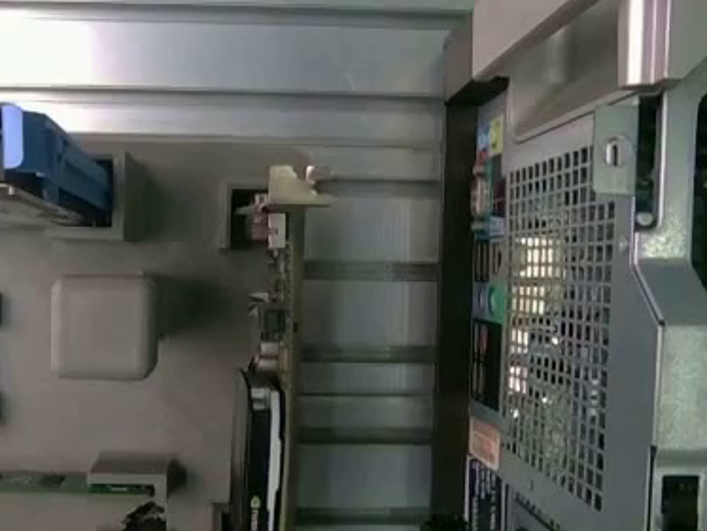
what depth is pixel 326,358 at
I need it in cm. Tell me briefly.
From where the picture was taken, pixel 326,358 is about 35.8 centimetres away.

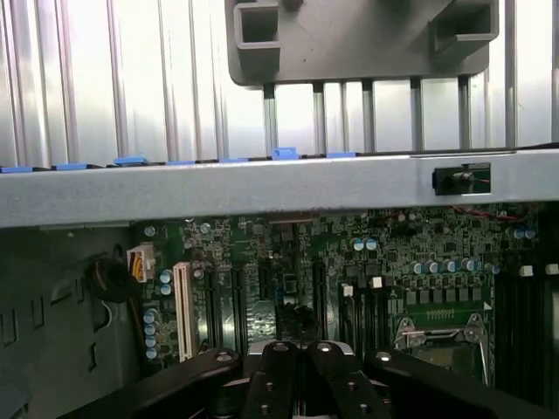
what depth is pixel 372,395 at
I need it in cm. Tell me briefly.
From where the picture was taken, pixel 372,395 is about 7.9 centimetres away.

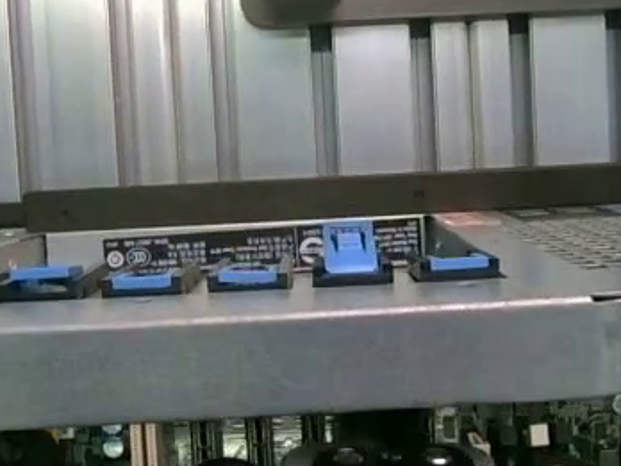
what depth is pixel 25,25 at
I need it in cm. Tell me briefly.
From where the picture was taken, pixel 25,25 is about 27.6 centimetres away.

